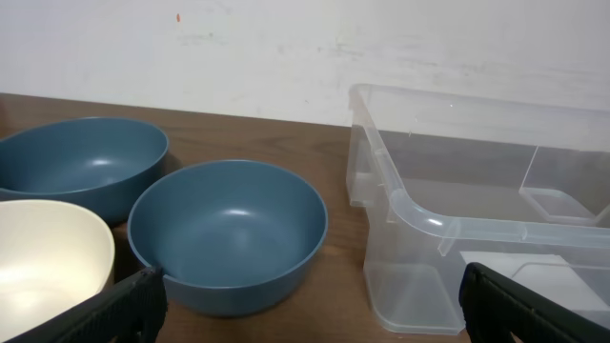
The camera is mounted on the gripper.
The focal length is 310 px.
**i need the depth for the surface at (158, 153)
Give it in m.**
Approx. 0.371 meters

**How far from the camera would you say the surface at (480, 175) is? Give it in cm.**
Approx. 46.3 centimeters

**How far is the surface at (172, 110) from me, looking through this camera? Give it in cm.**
Approx. 59.6 centimeters

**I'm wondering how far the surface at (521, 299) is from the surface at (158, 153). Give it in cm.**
Approx. 38.2 centimeters

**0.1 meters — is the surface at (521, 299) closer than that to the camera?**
Yes

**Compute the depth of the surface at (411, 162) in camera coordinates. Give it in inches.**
Approx. 17.8 inches

